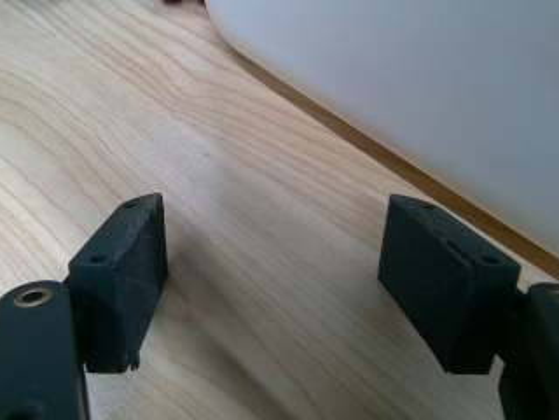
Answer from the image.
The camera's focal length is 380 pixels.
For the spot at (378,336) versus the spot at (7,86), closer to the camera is the spot at (378,336).
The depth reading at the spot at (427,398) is 0.095 metres.
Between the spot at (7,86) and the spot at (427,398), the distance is 0.168 metres.
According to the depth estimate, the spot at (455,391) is 0.096 metres from the camera.
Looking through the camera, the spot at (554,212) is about 0.095 metres away.
